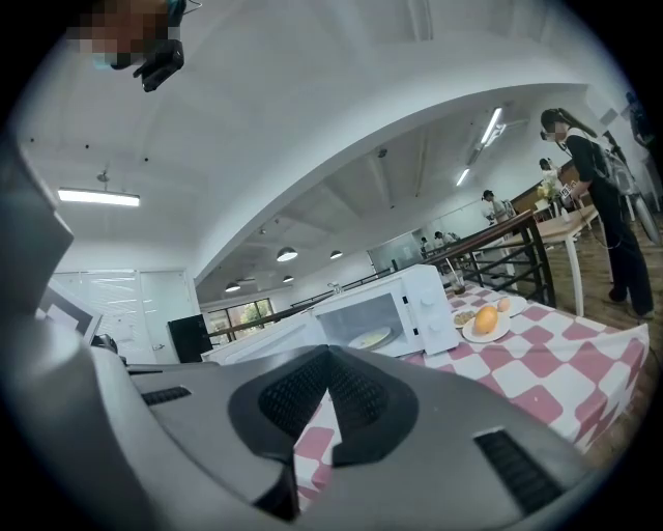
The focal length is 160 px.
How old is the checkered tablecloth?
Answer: The photo can't show how old the tablecloth is.
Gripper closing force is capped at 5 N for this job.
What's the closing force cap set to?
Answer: 5 N
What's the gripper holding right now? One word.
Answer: Nothing
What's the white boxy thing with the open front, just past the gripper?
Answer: It's a white microwave with its door open.
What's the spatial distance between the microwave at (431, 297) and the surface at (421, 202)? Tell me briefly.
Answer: Somewhere around 16.2 feet.
